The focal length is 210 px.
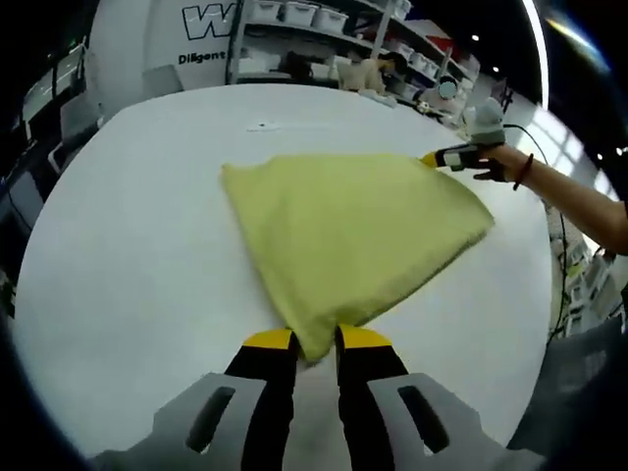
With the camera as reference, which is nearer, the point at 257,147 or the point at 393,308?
the point at 393,308

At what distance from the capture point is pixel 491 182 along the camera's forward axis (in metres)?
0.500

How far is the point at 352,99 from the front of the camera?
0.748 m

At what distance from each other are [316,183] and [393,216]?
0.089 m

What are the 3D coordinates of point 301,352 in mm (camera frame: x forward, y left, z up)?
(116, 11, -73)

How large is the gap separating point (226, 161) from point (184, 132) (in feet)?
0.521

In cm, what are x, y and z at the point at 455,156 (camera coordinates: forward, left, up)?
(26.4, -22.1, 12.7)

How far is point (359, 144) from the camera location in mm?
357

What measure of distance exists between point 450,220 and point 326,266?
6.99 inches

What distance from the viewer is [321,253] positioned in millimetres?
154

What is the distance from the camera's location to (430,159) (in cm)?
31.3

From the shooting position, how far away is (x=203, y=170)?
21.9 cm

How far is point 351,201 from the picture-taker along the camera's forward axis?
0.678ft

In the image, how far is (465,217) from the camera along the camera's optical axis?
232mm

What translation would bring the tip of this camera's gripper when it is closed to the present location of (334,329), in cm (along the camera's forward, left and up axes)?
(-0.2, -1.2, -0.9)

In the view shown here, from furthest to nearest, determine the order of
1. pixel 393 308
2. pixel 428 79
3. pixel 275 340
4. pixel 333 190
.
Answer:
pixel 428 79
pixel 333 190
pixel 393 308
pixel 275 340

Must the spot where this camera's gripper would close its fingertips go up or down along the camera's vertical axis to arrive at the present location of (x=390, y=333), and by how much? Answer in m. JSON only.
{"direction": "down", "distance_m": 0.021}

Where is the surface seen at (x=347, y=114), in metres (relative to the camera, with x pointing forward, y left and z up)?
(0.512, -0.082, 0.341)

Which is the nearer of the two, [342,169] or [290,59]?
[342,169]

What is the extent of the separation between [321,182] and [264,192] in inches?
2.54

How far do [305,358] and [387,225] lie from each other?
0.453ft

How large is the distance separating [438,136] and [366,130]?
0.464 m

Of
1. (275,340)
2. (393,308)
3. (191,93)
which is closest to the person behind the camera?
(275,340)

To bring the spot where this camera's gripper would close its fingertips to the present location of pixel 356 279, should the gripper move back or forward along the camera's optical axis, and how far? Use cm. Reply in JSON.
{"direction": "forward", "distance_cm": 2.0}

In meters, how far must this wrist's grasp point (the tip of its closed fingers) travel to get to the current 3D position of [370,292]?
0.043

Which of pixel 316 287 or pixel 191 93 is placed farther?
pixel 191 93

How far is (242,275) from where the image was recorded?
0.144 m
